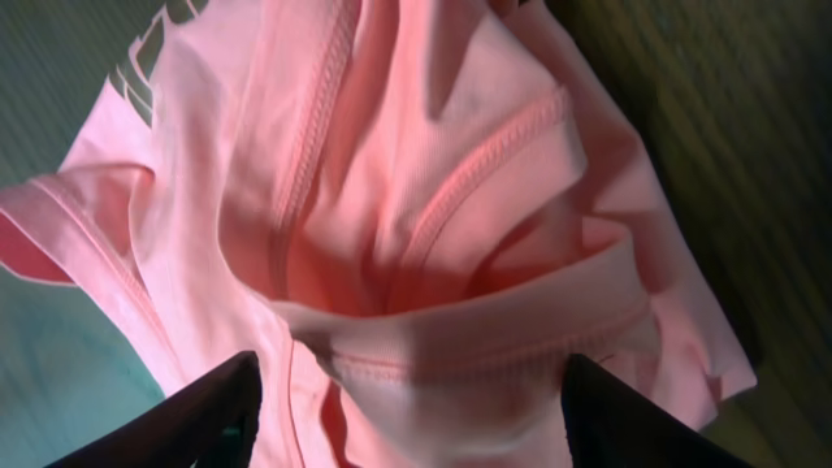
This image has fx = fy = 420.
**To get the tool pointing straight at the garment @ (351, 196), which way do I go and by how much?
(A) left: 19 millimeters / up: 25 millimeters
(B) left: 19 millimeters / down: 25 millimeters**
A

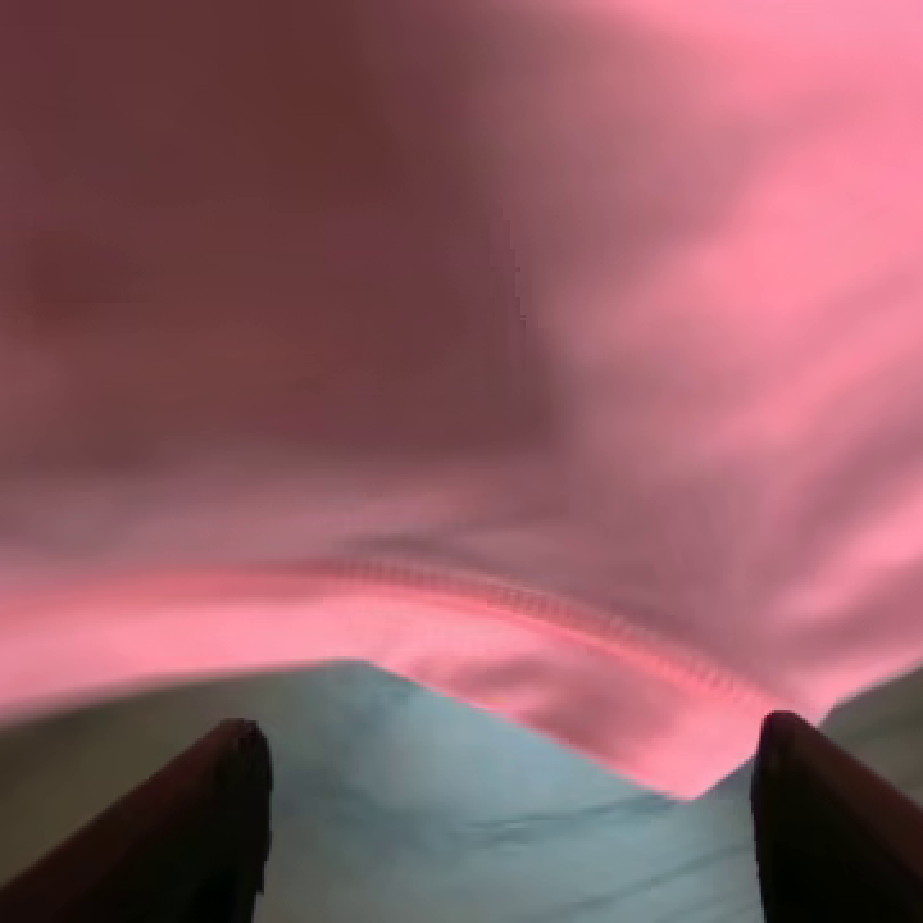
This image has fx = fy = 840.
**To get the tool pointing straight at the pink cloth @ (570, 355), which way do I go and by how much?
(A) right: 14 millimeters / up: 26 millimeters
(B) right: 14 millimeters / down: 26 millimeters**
A

